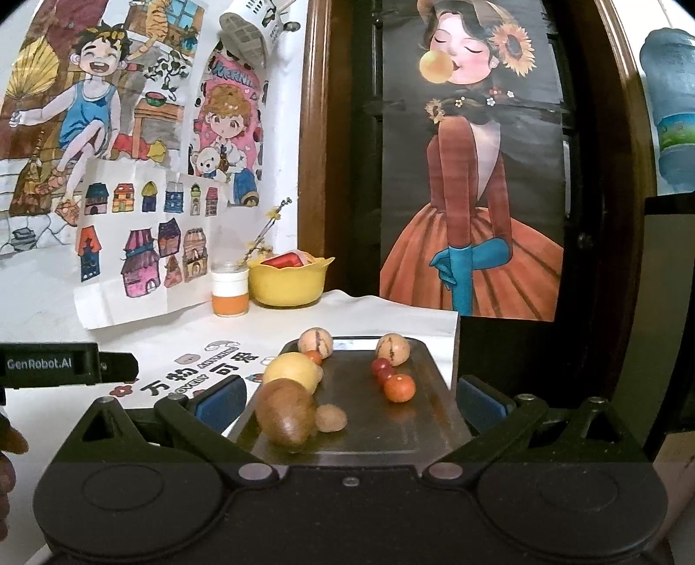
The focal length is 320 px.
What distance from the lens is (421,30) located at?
2.658 ft

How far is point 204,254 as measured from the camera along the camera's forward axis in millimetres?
617

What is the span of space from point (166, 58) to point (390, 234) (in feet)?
2.618

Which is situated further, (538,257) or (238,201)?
(538,257)

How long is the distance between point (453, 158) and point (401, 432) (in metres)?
0.873

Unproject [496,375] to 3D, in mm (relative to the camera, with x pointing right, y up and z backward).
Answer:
(496, -255, -1008)

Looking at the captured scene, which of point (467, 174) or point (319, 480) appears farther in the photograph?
point (467, 174)

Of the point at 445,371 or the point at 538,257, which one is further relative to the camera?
the point at 538,257

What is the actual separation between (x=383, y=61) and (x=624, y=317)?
1067mm

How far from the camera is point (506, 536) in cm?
3.6

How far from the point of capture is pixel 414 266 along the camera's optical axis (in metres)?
1.005

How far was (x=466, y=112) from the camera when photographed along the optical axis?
84.9cm

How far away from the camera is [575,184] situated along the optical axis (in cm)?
80.1

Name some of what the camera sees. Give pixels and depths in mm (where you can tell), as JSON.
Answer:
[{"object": "tangerine", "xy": [399, 387], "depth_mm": 323}, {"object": "dark metal tray", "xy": [391, 430], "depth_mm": 282}, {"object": "brown kiwi", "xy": [286, 417], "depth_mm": 244}, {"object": "small tan fruit", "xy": [331, 418], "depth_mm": 274}, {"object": "yellow lemon", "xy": [291, 371]}, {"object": "orange band", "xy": [230, 305]}]

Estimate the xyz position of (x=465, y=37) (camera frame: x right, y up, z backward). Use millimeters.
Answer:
(389, 890, -779)

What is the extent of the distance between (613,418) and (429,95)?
1072 mm

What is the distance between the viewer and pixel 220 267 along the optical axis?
62.2 centimetres

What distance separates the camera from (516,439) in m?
0.064
